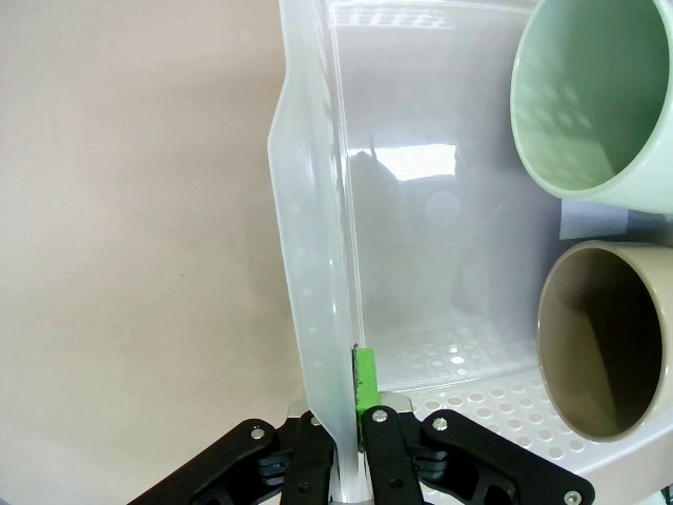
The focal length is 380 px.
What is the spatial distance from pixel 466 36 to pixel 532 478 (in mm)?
169

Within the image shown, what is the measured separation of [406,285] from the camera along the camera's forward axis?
7.13 inches

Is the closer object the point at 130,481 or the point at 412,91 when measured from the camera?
the point at 412,91

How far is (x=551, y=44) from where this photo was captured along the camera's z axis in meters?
0.131

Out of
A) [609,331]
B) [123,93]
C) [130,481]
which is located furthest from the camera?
[130,481]

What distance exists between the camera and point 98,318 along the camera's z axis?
0.174 metres

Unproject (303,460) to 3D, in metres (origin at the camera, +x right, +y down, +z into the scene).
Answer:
(-0.006, 0.049, 0.085)

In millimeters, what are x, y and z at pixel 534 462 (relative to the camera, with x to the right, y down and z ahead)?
(51, 50, 76)

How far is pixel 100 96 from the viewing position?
0.460 feet

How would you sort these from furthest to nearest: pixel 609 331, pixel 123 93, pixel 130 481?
pixel 130 481, pixel 609 331, pixel 123 93

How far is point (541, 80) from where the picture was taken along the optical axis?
5.60 inches

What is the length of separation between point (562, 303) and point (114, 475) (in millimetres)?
305

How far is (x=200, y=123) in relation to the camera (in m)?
0.149

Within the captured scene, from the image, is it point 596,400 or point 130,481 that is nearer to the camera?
point 596,400

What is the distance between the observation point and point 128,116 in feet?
0.475

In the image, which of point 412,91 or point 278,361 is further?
point 278,361

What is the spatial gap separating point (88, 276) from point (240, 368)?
0.092m

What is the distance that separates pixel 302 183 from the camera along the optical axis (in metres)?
0.079

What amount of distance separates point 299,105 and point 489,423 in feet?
0.569

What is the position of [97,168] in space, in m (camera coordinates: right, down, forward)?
(-0.107, -0.042, 0.151)

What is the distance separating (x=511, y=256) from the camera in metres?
0.179

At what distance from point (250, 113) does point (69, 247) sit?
112 millimetres

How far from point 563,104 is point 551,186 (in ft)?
0.170
